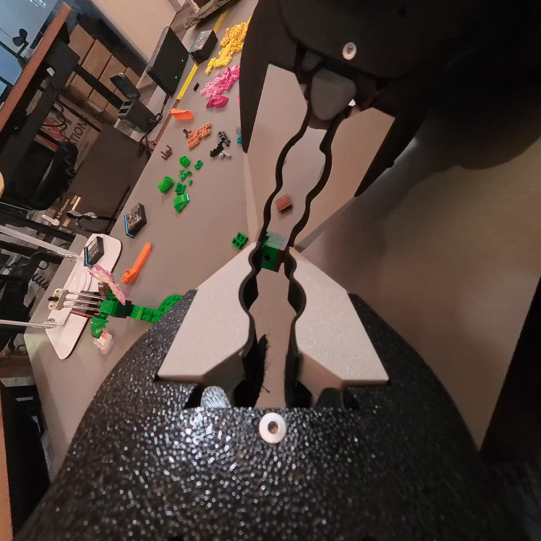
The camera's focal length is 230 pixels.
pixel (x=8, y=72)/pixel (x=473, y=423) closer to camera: pixel (x=473, y=423)
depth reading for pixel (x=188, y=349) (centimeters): 7.1
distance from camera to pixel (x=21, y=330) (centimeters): 53.4
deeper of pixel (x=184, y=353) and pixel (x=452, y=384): pixel (x=452, y=384)
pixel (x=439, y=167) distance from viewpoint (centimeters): 17.6
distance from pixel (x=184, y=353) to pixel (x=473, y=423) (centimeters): 16.0
